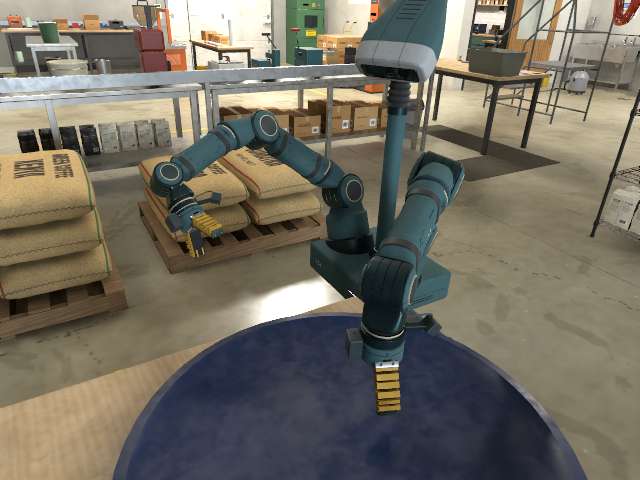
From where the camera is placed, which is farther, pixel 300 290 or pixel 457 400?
pixel 300 290

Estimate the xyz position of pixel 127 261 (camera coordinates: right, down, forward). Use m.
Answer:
(-1.288, 0.144, 3.076)

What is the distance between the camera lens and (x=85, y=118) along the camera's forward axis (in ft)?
21.612

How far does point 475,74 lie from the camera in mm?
5287

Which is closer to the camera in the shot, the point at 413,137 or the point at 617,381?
the point at 617,381

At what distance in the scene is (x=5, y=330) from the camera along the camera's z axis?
7.635 ft

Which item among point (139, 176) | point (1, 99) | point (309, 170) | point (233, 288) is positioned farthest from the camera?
point (139, 176)

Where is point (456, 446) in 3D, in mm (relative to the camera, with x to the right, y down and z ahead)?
(216, 327, 729)

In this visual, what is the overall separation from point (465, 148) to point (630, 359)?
12.585 feet

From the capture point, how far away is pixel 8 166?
8.320 ft

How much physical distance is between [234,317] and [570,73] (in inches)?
442.06

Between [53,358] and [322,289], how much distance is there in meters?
1.470

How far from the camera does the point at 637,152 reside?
19.065 ft

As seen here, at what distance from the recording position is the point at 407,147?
571.9cm

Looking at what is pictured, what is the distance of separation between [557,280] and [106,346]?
2739mm

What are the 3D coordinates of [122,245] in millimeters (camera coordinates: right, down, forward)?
(-1405, 39, 3271)

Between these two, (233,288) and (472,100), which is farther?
(472,100)

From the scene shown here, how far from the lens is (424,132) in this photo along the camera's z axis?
547.2cm

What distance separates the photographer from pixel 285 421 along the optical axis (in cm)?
76.1

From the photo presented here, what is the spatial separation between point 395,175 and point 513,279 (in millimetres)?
2005

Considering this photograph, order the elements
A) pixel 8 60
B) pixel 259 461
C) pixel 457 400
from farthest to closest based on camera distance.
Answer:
1. pixel 8 60
2. pixel 457 400
3. pixel 259 461

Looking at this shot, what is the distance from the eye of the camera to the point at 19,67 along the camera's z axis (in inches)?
399.99

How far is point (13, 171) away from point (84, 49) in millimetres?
9697
